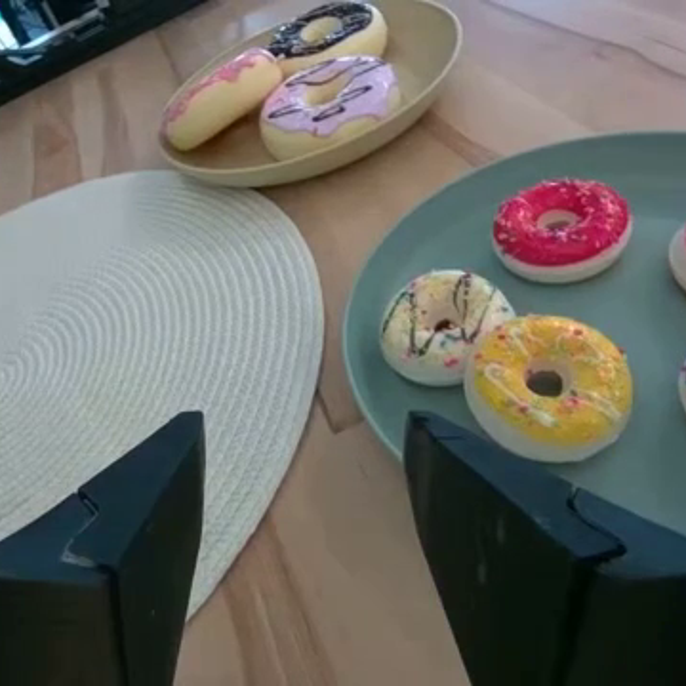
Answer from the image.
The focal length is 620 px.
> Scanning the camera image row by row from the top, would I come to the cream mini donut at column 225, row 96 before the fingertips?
Yes.
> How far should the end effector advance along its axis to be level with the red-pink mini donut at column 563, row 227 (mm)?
Approx. 139 mm.
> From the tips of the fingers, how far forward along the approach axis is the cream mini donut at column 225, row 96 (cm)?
Approx. 29 cm.
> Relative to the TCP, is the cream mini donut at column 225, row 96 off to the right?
No.
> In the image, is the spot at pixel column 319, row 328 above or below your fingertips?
Above.
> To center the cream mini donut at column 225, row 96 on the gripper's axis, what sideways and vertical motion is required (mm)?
Left 29 mm / up 64 mm.
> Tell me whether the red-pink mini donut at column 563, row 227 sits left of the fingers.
No.
